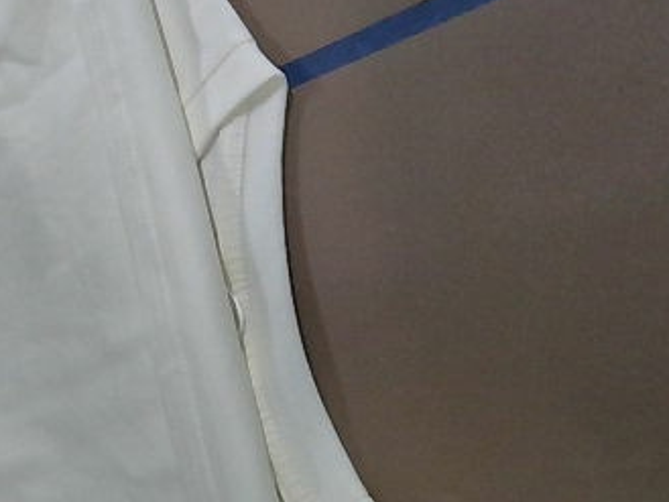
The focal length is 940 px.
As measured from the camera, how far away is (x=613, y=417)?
11.04 inches

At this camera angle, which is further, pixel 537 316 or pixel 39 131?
pixel 39 131

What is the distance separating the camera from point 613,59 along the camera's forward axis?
0.292 metres

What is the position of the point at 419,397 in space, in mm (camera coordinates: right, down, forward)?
(28, 49, 311)

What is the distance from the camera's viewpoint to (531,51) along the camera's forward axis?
30.4 cm

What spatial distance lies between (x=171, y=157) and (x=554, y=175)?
149 mm

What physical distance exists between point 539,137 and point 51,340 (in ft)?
0.704

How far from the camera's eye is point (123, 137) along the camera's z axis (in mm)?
377

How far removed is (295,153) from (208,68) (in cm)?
5.1

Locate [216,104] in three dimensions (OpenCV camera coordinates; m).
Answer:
(-0.045, -0.055, 0.358)

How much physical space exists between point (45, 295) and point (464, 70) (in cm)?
19.7

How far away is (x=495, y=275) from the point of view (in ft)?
0.990

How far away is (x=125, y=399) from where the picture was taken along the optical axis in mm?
367

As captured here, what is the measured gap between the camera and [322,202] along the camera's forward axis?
1.099 feet

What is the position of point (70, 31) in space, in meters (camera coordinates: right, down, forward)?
(-0.111, -0.092, 0.398)

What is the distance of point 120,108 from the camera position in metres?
0.378

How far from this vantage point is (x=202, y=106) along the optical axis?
361mm

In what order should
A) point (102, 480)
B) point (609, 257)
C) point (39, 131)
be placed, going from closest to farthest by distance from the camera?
point (609, 257), point (102, 480), point (39, 131)

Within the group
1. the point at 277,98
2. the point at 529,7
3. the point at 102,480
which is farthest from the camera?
the point at 102,480

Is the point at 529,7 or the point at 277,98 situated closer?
the point at 529,7

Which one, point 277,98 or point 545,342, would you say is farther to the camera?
point 277,98

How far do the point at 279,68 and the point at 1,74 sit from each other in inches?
5.71

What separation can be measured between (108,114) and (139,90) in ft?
0.058
